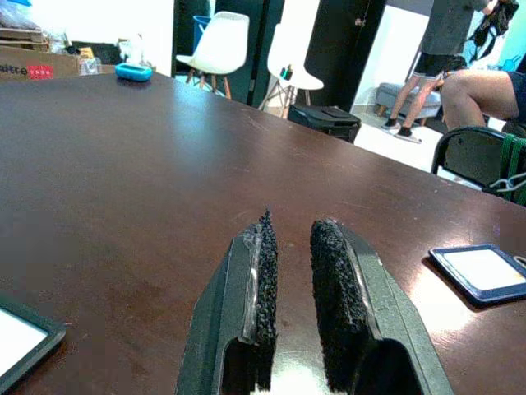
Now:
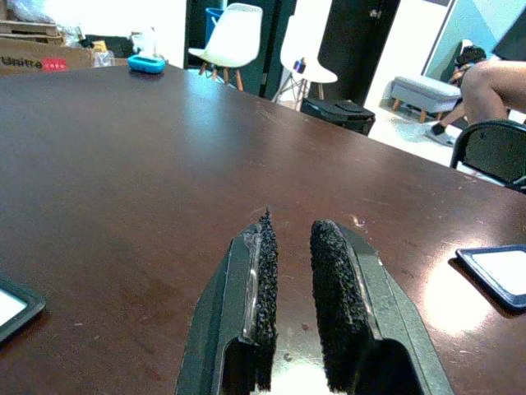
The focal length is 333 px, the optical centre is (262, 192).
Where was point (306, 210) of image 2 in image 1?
[289, 213]
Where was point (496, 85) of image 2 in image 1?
[473, 93]
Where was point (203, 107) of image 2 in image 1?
[190, 115]
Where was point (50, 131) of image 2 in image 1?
[38, 138]
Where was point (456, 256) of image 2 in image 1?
[429, 255]
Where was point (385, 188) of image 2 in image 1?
[365, 192]
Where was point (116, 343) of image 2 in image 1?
[105, 340]
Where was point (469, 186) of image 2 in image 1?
[445, 189]
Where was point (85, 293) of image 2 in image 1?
[75, 294]
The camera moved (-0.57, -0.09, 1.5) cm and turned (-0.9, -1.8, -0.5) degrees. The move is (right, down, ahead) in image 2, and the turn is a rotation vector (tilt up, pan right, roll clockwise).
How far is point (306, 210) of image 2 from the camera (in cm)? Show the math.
Match in image 1: (289, 213)
Lens distortion: small
Corrected for the turn = (289, 213) rotated by (0.9, 1.8, 0.5) degrees = (299, 208)
Parallax in x = 299 - 306 = -7 px, too small to triangulate
Estimated depth: about 35.5 cm
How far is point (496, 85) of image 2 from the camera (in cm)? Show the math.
Match in image 1: (473, 93)
Lens distortion: small
Corrected for the turn = (473, 93) rotated by (0.9, 1.8, 0.5) degrees = (490, 87)
Parallax in x = 490 - 496 = -6 px, too small to triangulate
Estimated depth: about 102.6 cm
